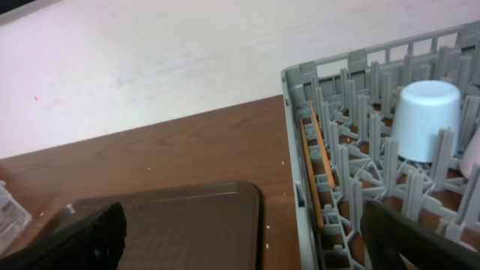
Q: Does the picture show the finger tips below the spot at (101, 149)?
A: Yes.
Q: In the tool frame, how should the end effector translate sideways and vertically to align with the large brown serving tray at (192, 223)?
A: 2.8 inches to the left, 8.1 inches down.
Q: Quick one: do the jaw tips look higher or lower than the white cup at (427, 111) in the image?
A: Lower.
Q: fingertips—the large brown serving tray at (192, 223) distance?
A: Roughly 11.8 inches.
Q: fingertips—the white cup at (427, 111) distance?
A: Roughly 11.4 inches.
